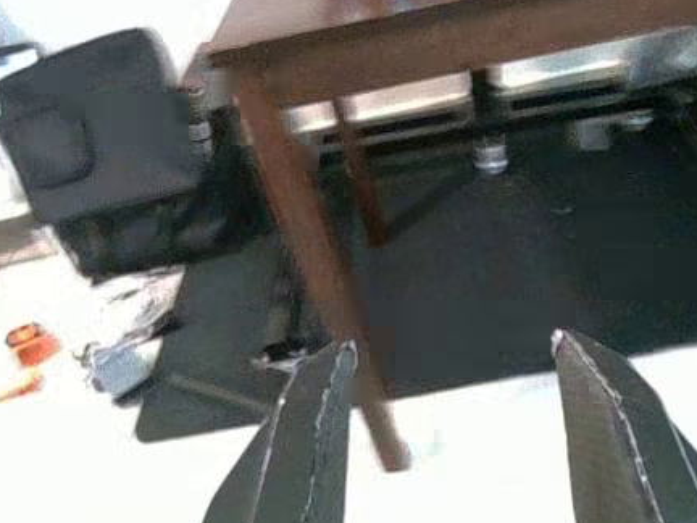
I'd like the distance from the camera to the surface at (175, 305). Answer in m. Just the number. 1.314
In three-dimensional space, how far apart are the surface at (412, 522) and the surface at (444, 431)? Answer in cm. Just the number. 14.4
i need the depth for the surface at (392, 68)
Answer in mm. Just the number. 556
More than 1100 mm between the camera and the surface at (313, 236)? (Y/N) N
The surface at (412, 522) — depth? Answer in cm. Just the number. 85.0
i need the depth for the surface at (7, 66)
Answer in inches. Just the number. 55.8
